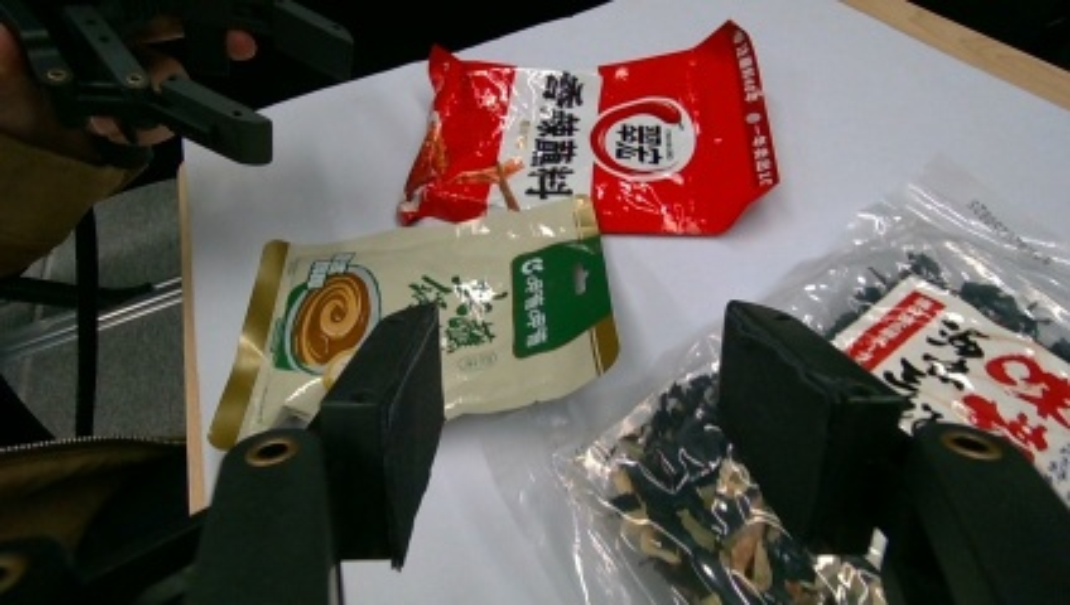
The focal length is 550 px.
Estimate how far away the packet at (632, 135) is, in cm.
31.6
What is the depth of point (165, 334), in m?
1.15
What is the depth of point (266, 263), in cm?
29.4
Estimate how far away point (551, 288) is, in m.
0.26
